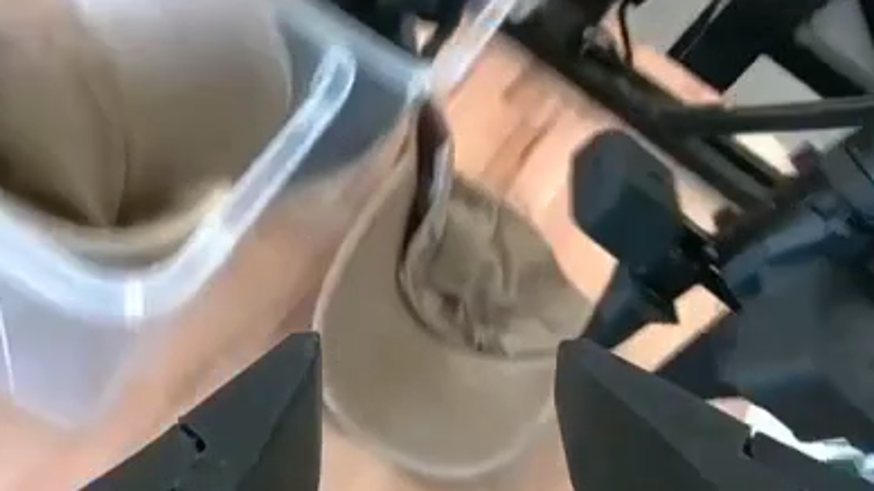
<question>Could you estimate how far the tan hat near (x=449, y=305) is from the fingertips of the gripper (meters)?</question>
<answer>0.347 meters</answer>
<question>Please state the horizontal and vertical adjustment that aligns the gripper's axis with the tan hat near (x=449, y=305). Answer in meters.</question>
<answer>right 0.030 meters / down 0.137 meters</answer>
